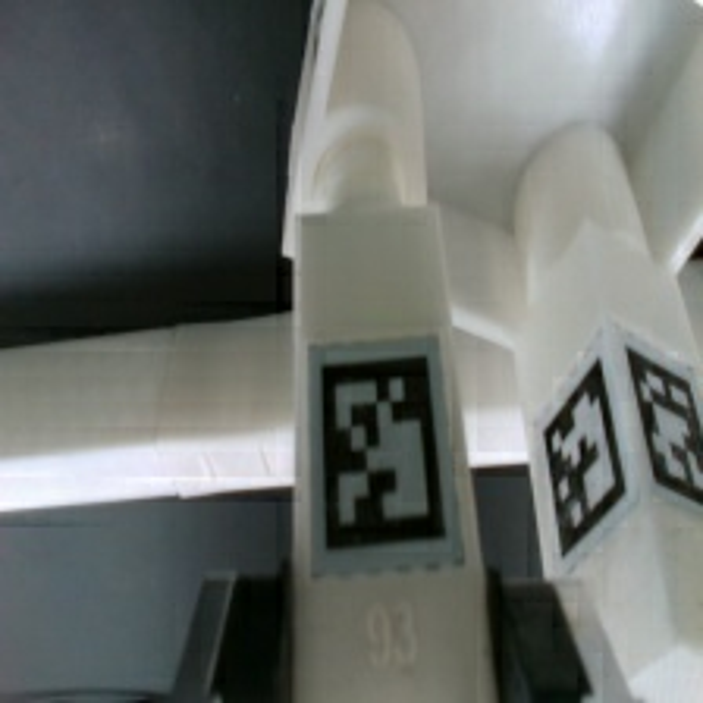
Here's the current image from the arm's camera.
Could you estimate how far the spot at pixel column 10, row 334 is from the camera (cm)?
About 19.6 centimeters
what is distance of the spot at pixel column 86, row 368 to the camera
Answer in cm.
About 19.0 centimeters
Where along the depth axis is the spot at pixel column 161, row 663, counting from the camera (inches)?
About 14.1 inches
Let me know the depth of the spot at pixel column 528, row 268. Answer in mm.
About 143 millimeters
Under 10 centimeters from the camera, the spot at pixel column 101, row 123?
No
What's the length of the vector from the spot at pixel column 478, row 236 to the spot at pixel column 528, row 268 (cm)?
About 1.6 centimeters
